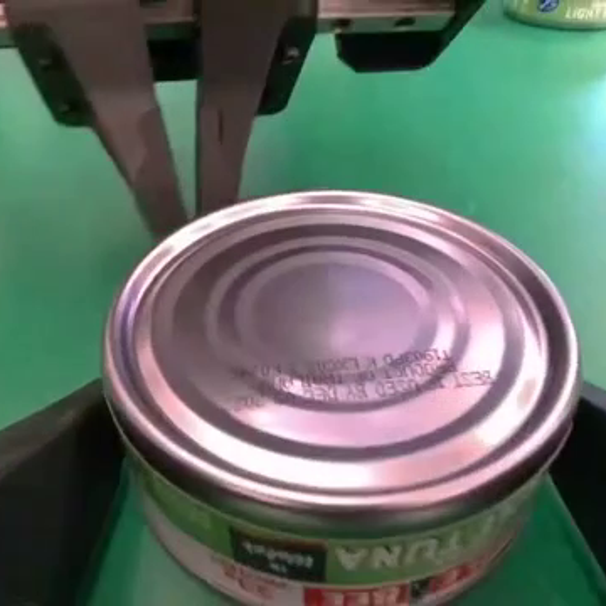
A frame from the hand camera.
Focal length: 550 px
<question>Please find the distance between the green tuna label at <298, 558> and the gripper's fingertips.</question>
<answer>4 centimetres</answer>
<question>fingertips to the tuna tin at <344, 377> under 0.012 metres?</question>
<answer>No</answer>
